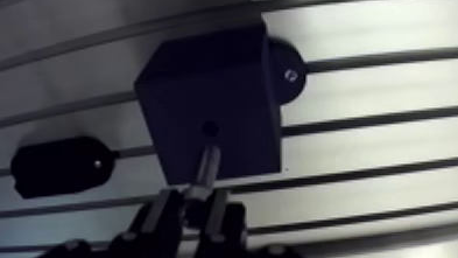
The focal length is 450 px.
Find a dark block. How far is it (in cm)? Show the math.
Location: (210, 105)
Opposite edges: (146, 119), (273, 97)
Apparent size = √((273 - 146)² + (119 - 97)²) = 129 px
Actual size ≈ 7.5 cm
Distance = focal length × actual size / apparent size = 450 × 7.5 / 129 = 26.2 cm
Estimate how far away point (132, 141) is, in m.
0.347
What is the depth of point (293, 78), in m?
0.304
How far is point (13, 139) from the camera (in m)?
0.346
